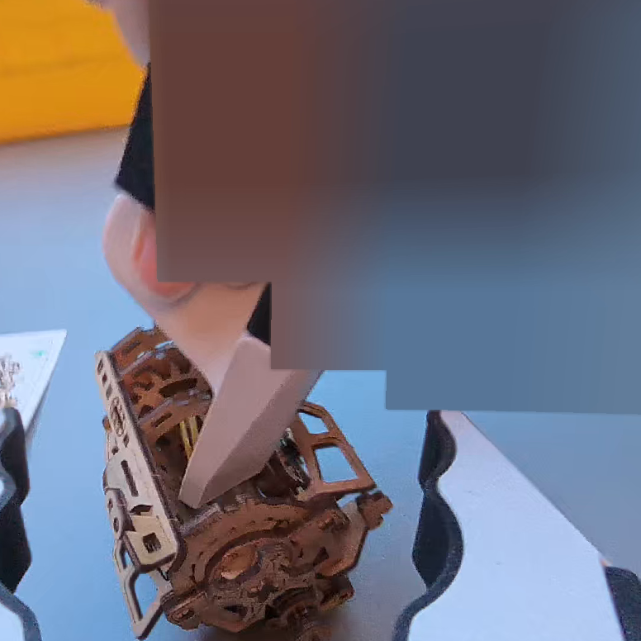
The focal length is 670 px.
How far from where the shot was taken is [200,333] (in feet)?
0.490

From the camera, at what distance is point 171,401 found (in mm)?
180

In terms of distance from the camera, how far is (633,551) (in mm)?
216

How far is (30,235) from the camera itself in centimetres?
42.3

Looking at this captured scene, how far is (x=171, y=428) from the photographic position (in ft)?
0.590

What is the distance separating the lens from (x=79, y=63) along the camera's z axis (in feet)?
1.655

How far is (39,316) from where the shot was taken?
350mm

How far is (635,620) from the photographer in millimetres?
80

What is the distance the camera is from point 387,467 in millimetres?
251
